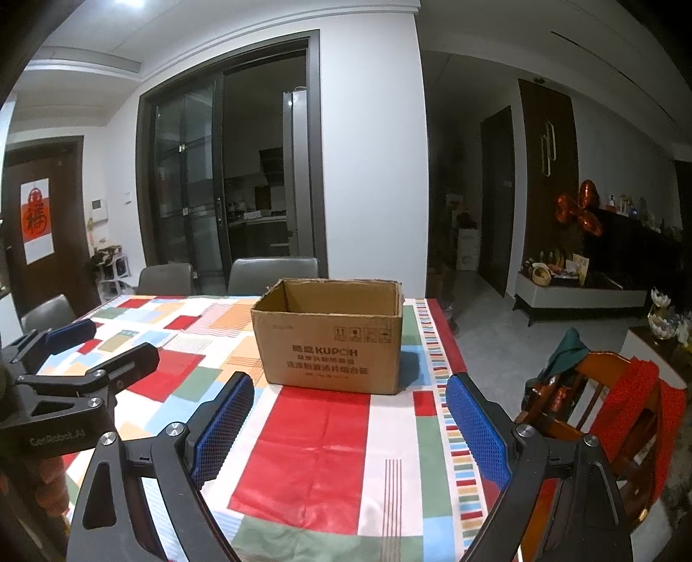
1. Find the distance between point (x=155, y=125) and the camera. In centimetres, please. Leave out the unit.
138
2. How far is point (x=388, y=197) from point (x=183, y=256), in centimetres? Leave out the unit.
159
3. What distance separates point (x=264, y=265) from the camera, in centimetres? Leave out the unit.
93
4. Answer this for the image: point (x=205, y=268) closer to the camera than point (x=481, y=218)? Answer yes or no.
Yes
